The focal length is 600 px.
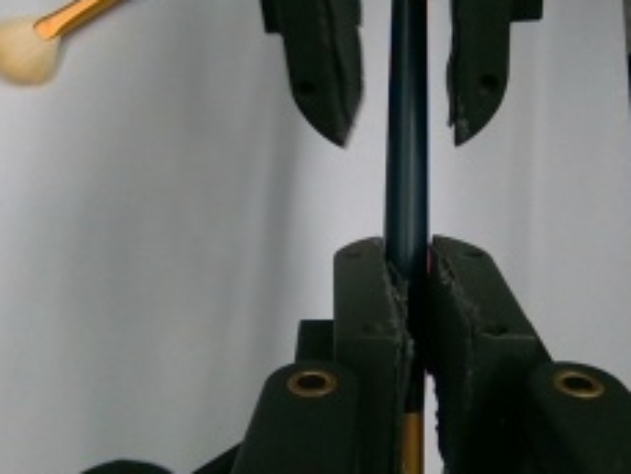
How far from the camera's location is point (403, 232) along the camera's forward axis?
3.74 inches

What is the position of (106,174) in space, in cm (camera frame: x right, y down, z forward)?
(-7.4, -2.2, 21.8)

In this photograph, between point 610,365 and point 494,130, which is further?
point 494,130

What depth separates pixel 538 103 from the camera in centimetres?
21.4

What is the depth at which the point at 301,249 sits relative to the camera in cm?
20.5

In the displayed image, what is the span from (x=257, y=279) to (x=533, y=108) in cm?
11.6

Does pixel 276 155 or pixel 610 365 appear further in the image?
pixel 276 155

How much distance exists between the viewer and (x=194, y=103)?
22.3cm

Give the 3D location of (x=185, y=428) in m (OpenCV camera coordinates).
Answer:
(-0.041, 0.061, 0.192)

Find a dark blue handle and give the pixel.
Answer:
(406,169)

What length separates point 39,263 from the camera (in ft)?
0.691

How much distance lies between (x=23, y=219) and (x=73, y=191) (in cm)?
1.9

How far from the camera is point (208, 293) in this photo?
20.3cm

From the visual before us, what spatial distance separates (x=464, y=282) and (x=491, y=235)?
0.123 meters

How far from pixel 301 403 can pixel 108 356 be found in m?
0.152

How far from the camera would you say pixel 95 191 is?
0.216m

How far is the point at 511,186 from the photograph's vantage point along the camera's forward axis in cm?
20.6
